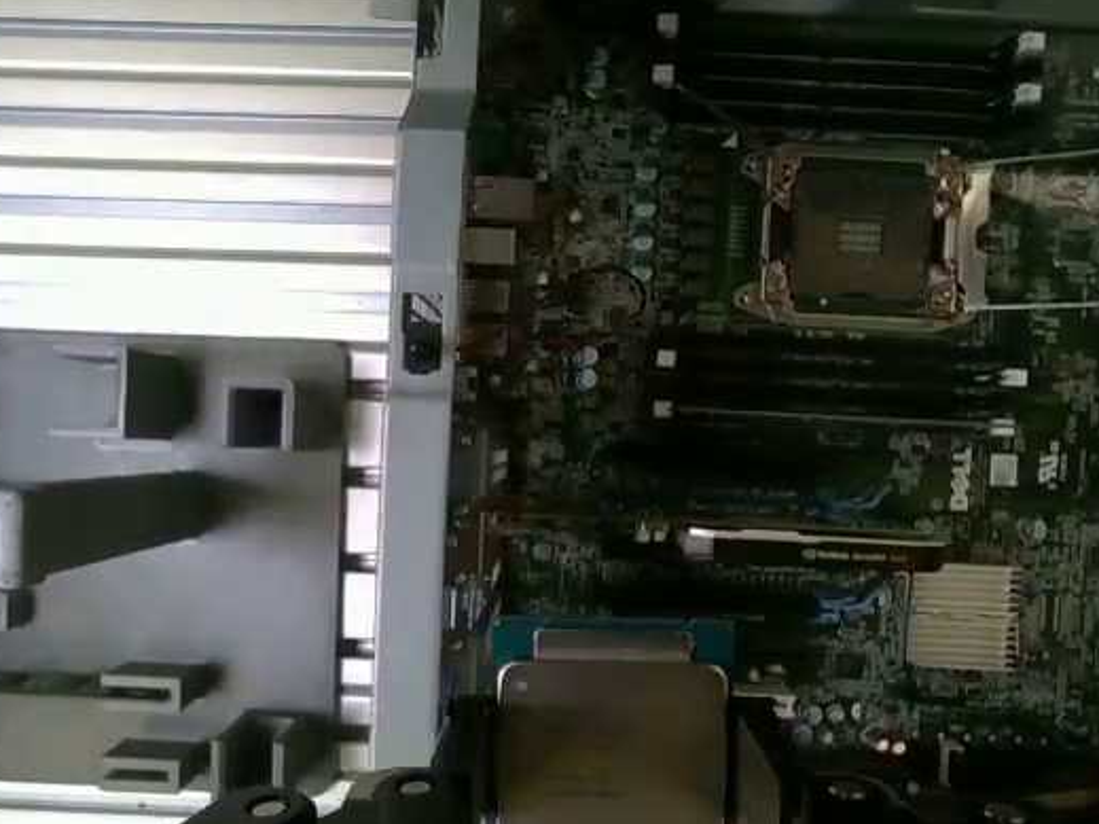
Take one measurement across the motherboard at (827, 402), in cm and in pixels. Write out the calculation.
Physical size ≈ 30.9 cm
Edges: (813, 750), (844, 27)
Size in the image = sqrt((844 - 813)^2 + (750 - 27)^2) = 724 px
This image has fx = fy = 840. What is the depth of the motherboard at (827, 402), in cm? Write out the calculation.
Distance = focal length * physical size / size in the image = 840 * 30.9 / 724 = 35.9 cm
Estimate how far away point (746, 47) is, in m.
0.349
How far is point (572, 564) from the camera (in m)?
0.361
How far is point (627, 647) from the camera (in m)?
0.158
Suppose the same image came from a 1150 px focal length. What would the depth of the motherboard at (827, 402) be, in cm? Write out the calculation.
Distance = focal length * physical size / size in the image = 1150 * 30.9 / 724 = 49.1 cm
